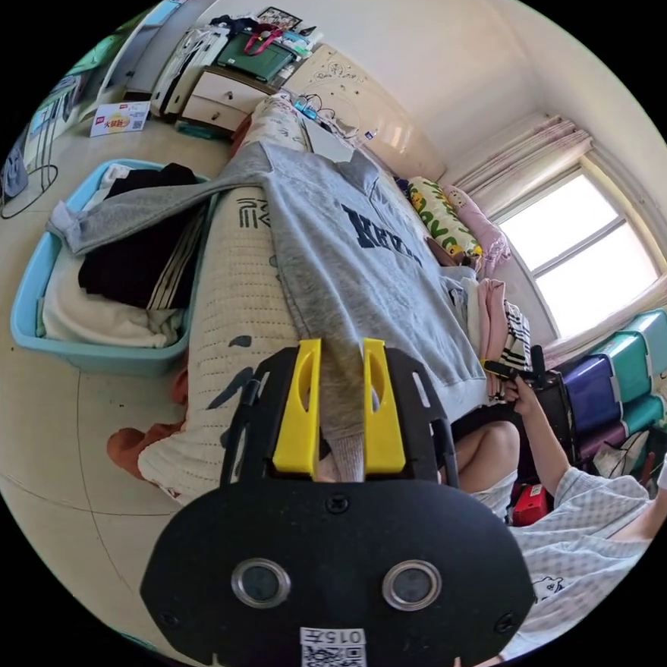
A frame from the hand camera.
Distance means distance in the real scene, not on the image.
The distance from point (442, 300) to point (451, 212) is 1.547 metres.
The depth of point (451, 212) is 1.465 metres.
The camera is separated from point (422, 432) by 0.067 metres.
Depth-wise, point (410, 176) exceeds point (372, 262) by 1.695 metres.
